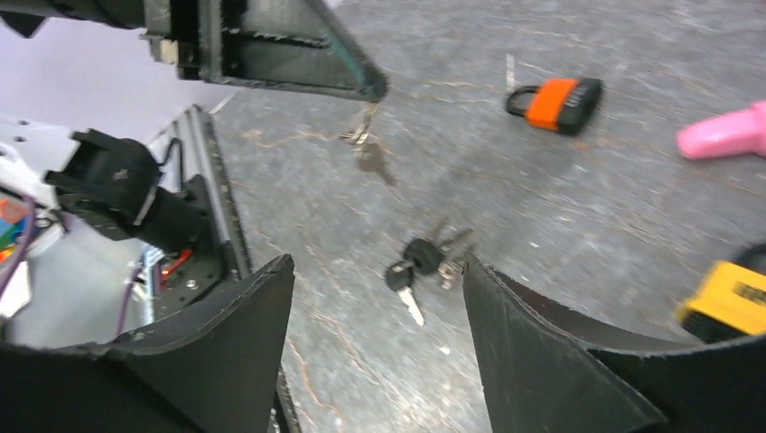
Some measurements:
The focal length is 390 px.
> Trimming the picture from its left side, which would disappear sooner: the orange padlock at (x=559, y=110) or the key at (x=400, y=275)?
the key
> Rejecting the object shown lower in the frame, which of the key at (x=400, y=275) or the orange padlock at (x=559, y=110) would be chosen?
the orange padlock
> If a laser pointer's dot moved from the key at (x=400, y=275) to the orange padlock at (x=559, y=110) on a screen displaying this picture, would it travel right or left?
right
